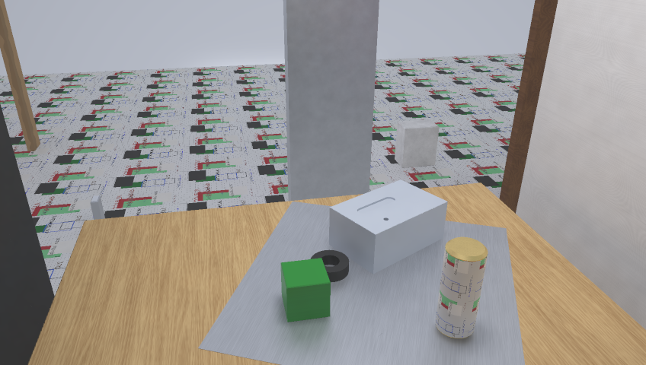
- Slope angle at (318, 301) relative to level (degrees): 90 degrees
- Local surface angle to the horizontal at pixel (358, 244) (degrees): 90 degrees
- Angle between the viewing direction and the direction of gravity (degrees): 64 degrees
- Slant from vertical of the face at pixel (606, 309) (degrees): 90 degrees
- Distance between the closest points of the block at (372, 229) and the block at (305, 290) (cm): 9.1 centimetres
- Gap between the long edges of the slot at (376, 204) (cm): 1.9 centimetres
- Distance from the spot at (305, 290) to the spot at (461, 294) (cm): 20.5 centimetres
